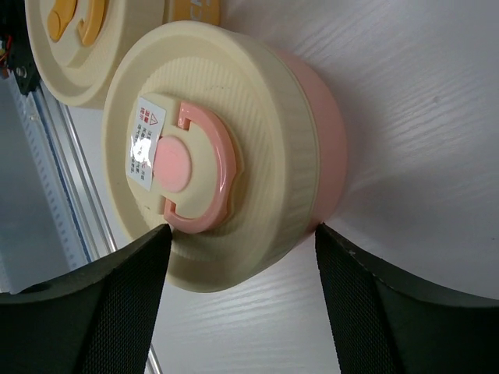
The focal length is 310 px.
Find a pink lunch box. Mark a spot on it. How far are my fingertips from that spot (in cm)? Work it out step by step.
Where the fingertips would meet: pixel (241, 231), depth ≈ 14.9 cm
Pink lunch box: pixel (258, 132), depth ≈ 11.0 cm
Forward = object depth - fingertip depth = 11.0 - 14.9 = -3.9 cm
Right of the fingertips ≈ 0.7 cm
Down from the fingertips ≈ -4.1 cm
Distance = sqrt(forward^2 + right^2 + down^2) = sqrt((-3.9)^2 + 0.7^2 + (-4.1)^2) = 5.7 cm
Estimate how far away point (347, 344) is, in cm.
10.5
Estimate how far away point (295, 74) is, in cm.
11.9
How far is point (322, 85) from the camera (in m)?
0.138
